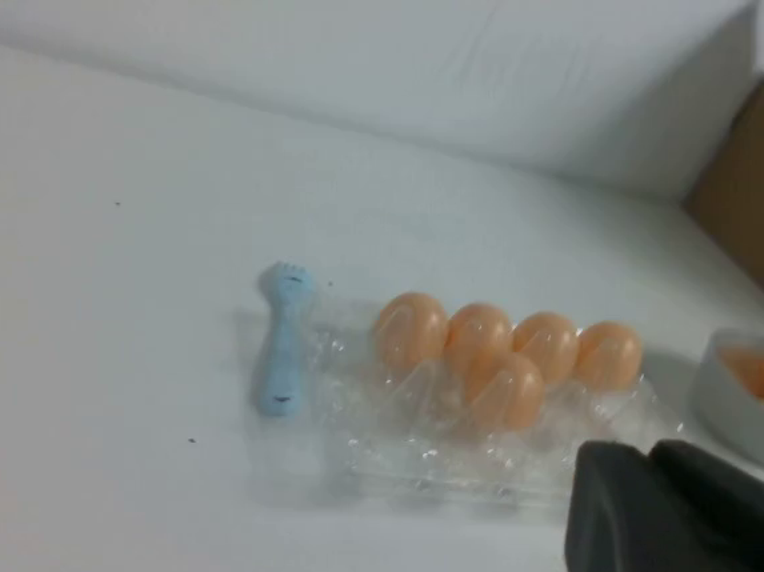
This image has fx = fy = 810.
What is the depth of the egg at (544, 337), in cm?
52.4
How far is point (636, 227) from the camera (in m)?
0.87
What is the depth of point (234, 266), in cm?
55.8
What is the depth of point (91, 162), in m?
0.61
